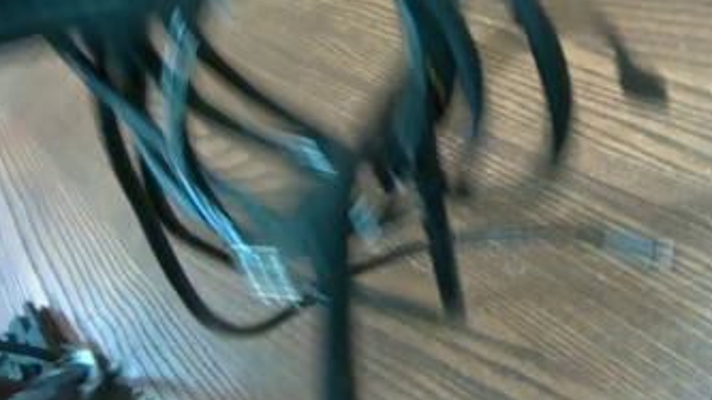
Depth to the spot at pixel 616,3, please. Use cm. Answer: roughly 38.6 cm
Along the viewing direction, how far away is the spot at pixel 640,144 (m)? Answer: roughly 0.341 m
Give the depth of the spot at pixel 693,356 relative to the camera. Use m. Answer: roughly 0.287 m
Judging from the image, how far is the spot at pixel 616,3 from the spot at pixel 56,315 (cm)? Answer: roughly 50.6 cm
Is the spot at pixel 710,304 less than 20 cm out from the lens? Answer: no
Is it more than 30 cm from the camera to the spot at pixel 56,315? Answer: yes
